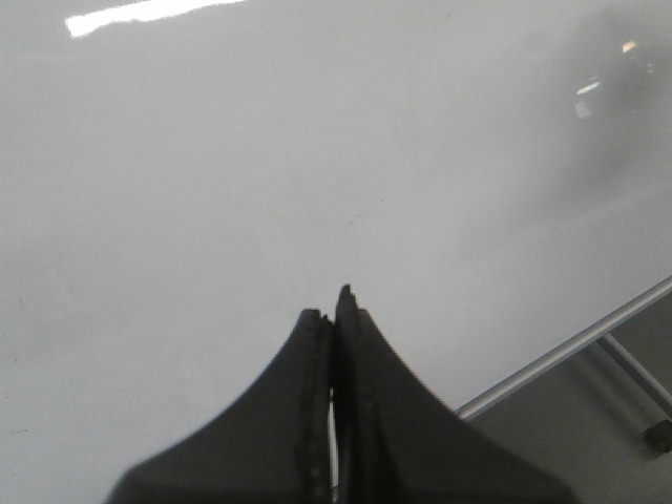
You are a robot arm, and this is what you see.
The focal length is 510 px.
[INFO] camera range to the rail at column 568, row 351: 0.481 metres
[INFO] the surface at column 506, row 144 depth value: 0.377 metres
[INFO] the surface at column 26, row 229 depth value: 0.255 metres
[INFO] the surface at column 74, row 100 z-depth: 0.251 metres
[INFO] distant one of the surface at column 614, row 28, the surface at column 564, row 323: the surface at column 564, row 323
